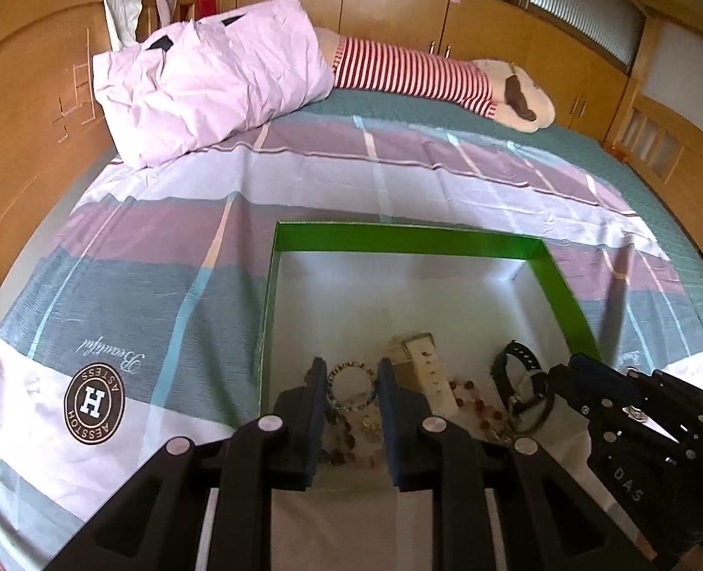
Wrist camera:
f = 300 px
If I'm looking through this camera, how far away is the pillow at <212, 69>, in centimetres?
The camera is 40.4 centimetres from the pillow at <212, 69>.
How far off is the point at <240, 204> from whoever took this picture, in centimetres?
Estimated at 36.4 centimetres.
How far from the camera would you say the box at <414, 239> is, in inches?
10.9 inches or so.
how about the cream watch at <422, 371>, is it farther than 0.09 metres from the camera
Yes
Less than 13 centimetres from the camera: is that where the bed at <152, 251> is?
No
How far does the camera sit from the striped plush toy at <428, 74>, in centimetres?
The striped plush toy at <428, 74> sits about 76.5 centimetres away.
